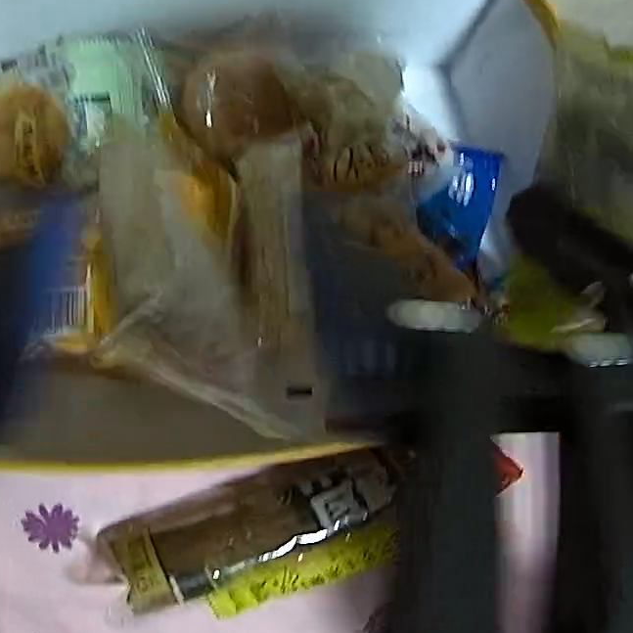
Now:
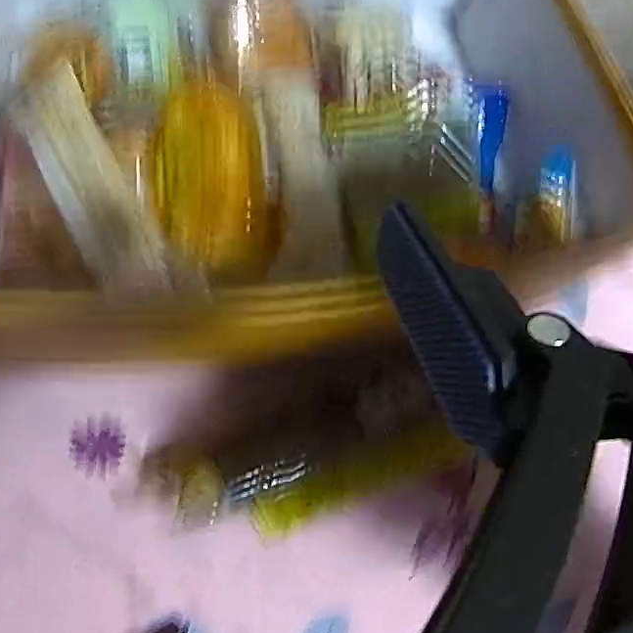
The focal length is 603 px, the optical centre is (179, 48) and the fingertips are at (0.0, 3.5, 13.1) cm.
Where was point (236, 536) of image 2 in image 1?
[188, 619]
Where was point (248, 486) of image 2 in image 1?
[200, 575]
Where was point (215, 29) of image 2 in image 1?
[182, 87]
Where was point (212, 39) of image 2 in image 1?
[179, 97]
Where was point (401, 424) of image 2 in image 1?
[357, 519]
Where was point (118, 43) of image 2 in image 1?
[76, 100]
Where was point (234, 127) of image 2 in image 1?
[200, 203]
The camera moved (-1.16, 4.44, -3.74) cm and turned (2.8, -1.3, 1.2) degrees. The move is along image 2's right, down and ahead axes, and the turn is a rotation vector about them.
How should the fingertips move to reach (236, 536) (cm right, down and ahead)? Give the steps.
Same point in image 1: (188, 619)
Lens distortion: too large to triangulate
Estimated depth ~ 21.1 cm
Right of the camera ~ 2.7 cm
Down from the camera ~ 22.7 cm
Offset = (right, down, depth) - fingertips = (2.7, 22.7, 21.1) - (0.0, 3.5, 13.1) = (2.7, 19.2, 8.0) cm
If I closed now, would that point be between the fingertips? no
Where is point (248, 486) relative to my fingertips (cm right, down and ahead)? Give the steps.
Same point in image 1: (200, 575)
Lens distortion: too large to triangulate
Estimated depth ~ 20.8 cm
Right of the camera ~ 3.0 cm
Down from the camera ~ 18.9 cm
Offset = (right, down, depth) - fingertips = (3.0, 18.9, 20.8) - (0.0, 3.5, 13.1) = (3.0, 15.4, 7.7) cm
If I closed now, would that point be between the fingertips? no
